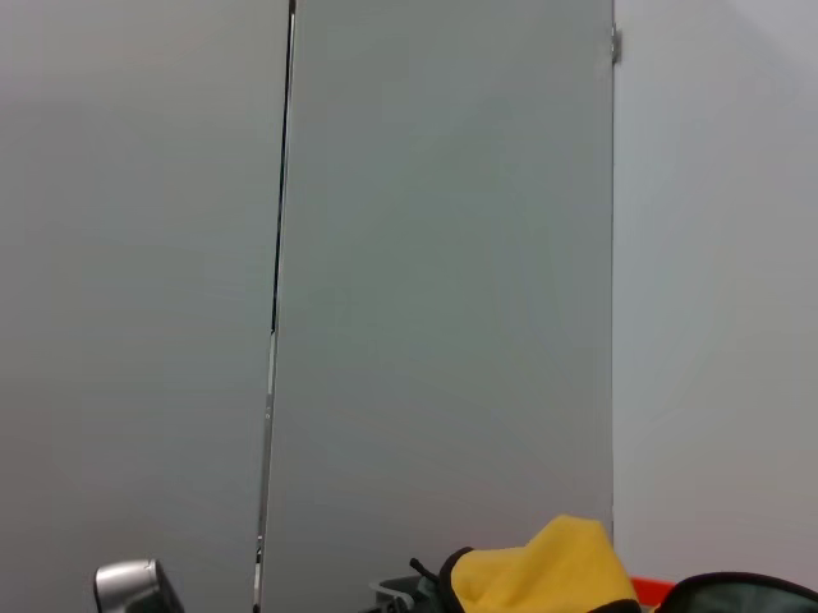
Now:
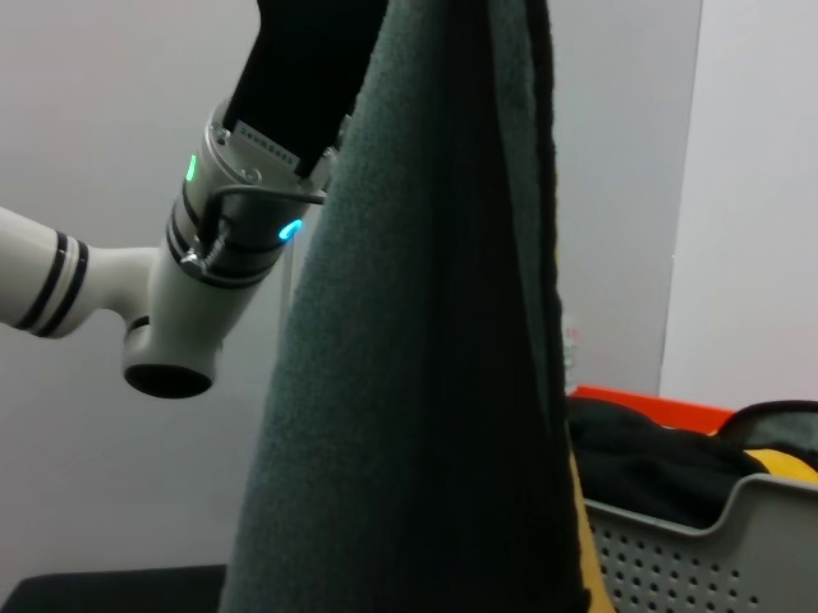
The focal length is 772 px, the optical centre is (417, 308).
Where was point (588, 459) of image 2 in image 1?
out of view
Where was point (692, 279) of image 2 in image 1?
[630, 456]
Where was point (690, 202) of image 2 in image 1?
[621, 387]
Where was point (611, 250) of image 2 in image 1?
[556, 433]
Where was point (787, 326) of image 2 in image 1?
[713, 501]
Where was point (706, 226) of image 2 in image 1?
[636, 409]
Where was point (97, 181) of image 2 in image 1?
[94, 401]
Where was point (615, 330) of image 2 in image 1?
[566, 507]
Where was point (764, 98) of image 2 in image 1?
[671, 301]
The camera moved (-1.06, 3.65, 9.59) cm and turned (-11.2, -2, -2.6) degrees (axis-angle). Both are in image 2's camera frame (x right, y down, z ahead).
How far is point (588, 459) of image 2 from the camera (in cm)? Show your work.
Same point in image 1: out of view, so can't triangulate
Depth by eye ≈ 45.8 cm
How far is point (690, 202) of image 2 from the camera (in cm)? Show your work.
Same point in image 1: (621, 387)
Lens distortion: small
Corrected for the turn = (621, 387) rotated by (11.2, 2, 2.6) degrees = (649, 246)
Disparity in y = 246 - 202 = 44 px
Pixels from centre = 246 - 308 = -62 px
Depth = (focal length · move down - pixels from centre · move ahead) / disparity = (772 · 3.65 - (-62) · 9.59) / 44 = (2817.8 - (-594.58)) / 44 = 3412.38 / 44 = 77.6 cm
